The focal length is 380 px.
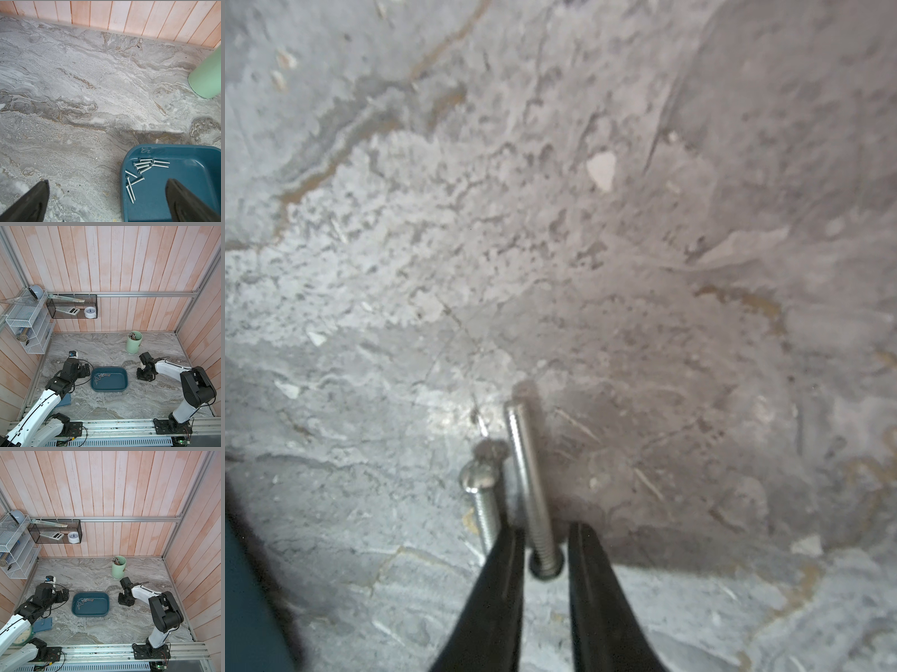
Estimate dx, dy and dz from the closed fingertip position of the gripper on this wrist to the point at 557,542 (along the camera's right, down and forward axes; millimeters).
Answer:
(1, 0, 3)

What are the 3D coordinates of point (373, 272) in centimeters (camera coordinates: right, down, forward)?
(-4.2, -1.3, 8.3)

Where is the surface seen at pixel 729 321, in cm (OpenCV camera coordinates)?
(3.2, -0.3, 7.2)

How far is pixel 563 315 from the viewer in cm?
7.8

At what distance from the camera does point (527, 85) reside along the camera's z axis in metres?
0.065

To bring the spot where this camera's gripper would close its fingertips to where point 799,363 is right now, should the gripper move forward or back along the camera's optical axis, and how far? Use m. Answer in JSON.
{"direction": "back", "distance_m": 0.023}

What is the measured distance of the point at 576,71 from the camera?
0.063m

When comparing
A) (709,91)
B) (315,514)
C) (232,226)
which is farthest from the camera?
(315,514)

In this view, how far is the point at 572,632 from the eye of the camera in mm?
94

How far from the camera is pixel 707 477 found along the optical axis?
85 mm

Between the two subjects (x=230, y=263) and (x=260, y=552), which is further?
(x=260, y=552)

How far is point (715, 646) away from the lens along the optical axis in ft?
0.331

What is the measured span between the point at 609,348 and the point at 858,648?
0.091 m

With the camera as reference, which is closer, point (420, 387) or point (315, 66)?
point (315, 66)

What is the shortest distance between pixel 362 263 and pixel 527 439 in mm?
52

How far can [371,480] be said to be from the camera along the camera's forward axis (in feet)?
0.343

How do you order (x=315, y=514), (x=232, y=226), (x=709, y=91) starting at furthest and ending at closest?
(x=315, y=514)
(x=232, y=226)
(x=709, y=91)

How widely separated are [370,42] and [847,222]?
8.9 cm

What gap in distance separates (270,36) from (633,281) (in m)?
0.082

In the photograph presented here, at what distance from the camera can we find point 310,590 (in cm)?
12.8

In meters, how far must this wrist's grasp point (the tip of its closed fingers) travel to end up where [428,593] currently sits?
0.051

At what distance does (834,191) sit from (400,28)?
0.079 metres

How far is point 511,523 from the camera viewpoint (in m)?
0.100

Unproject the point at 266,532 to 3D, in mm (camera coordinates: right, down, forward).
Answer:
(-97, 61, 122)

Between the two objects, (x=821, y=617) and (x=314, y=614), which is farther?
(x=314, y=614)

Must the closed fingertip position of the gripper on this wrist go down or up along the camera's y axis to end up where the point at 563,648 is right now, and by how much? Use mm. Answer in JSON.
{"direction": "down", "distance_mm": 37}

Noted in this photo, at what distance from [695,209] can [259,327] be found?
4.18 inches
